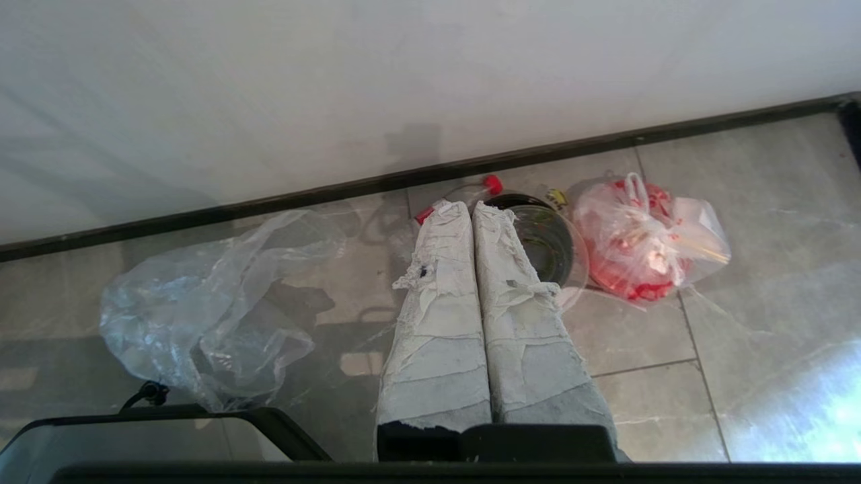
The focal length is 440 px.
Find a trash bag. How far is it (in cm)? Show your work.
Pixel: (653, 232)
Edge pixels: (589, 259), (710, 204)
Apparent size = √((710 − 589)² + (259 − 204)²) = 133 px
True size ≈ 19.0 cm
Depth = focal length × true size ÷ apparent size = 440 × 19.0 ÷ 133 = 62.9 cm
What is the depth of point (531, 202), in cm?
66.3
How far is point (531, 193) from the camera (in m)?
0.750
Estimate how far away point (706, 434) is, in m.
0.636
